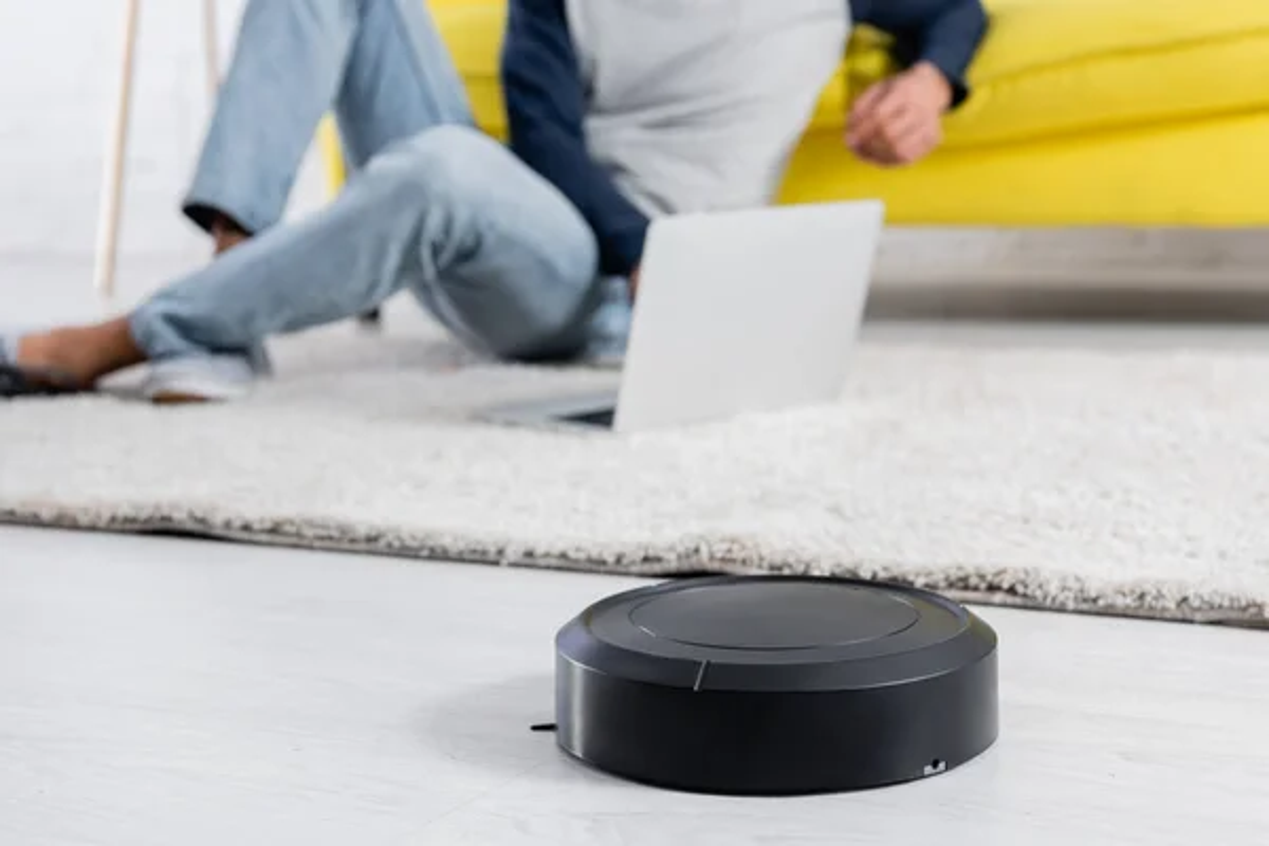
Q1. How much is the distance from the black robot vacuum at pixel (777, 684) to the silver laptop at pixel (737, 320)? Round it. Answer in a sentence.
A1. The estimated distance from the silver laptop at pixel (737, 320) to the black robot vacuum at pixel (777, 684) is 1.2 metres.

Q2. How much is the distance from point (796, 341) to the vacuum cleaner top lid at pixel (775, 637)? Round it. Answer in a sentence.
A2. The estimated distance from the vacuum cleaner top lid at pixel (775, 637) to point (796, 341) is 1.2 metres.

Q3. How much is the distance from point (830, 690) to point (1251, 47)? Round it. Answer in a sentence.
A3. The estimated distance from point (1251, 47) to point (830, 690) is 2.2 metres.

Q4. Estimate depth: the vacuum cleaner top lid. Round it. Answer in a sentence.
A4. The z-distance from the camera to the vacuum cleaner top lid is 2.0 metres.

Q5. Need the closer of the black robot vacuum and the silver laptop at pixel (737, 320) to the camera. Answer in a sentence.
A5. Weighing the black robot vacuum against the silver laptop at pixel (737, 320) for camera distance, the nearer is the black robot vacuum.

